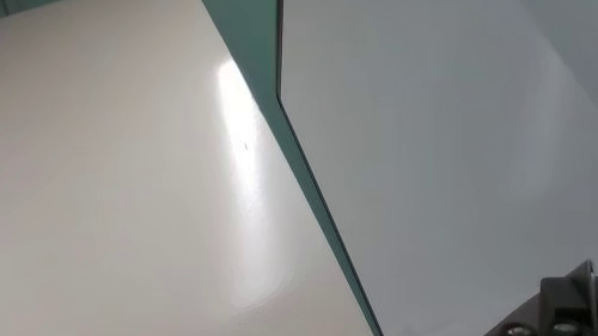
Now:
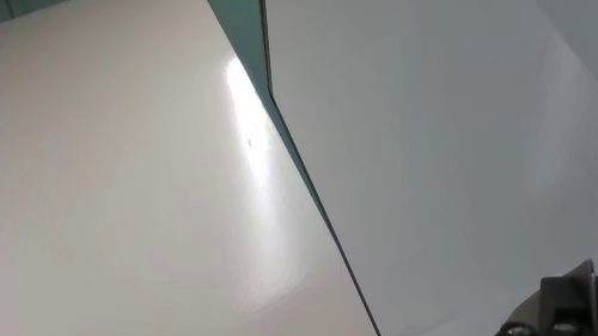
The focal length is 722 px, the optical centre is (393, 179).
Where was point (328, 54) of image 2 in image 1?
[352, 54]
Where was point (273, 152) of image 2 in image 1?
[268, 156]
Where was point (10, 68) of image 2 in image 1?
[4, 65]
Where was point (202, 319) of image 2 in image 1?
[197, 320]
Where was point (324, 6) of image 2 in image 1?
[353, 7]
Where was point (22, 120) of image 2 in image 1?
[16, 117]
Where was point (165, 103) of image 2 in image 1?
[161, 104]
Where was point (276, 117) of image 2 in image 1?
[271, 121]
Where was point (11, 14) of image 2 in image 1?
[6, 12]
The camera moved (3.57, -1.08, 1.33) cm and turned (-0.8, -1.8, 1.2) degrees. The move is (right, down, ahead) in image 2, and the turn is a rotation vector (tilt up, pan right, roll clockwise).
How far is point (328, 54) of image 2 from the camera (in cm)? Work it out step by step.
Match in image 1: (352, 54)
Lens distortion: small
Corrected for the turn = (352, 54) rotated by (0.8, 1.8, -1.2) degrees = (372, 44)
Shift in x = 372 - 328 = 44 px
Pixels from centre = 372 - 393 = -21 px
Depth = (focal length · move right - pixels from centre · move ahead) / shift = (722 · 3.57 - (-21) · 1.33) / 44 = (2577.54 - (-27.93)) / 44 = 2605.47 / 44 = 59.2 cm
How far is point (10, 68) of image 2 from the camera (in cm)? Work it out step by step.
Match in image 1: (4, 65)
Lens distortion: small
Corrected for the turn = (4, 65) rotated by (0.8, 1.8, -1.2) degrees = (30, 64)
Shift in x = 30 - 10 = 20 px
Pixels from centre = 30 - 393 = -363 px
Depth = (focal length · move right - pixels from centre · move ahead) / shift = (722 · 3.57 - (-363) · 1.33) / 20 = (2577.54 - (-482.79)) / 20 = 3060.33 / 20 = 153.0 cm
